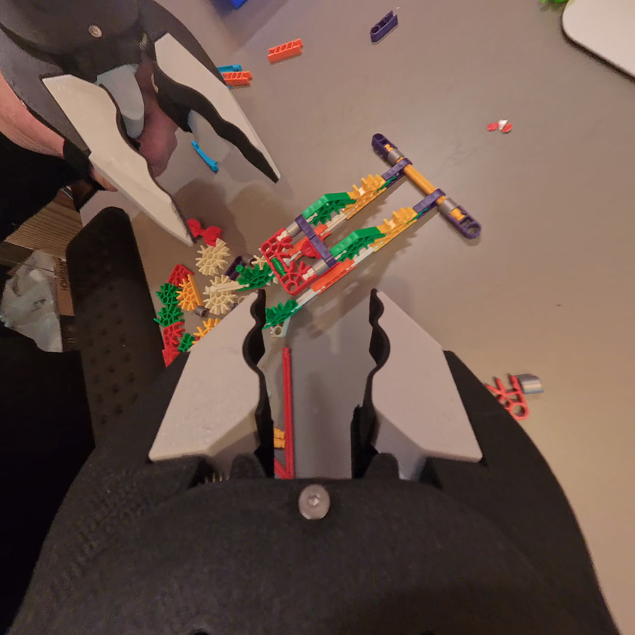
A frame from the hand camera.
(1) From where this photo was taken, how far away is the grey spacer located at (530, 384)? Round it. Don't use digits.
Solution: fifteen centimetres
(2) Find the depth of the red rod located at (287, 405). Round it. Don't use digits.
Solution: twenty centimetres
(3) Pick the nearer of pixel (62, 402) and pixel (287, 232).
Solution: pixel (287, 232)
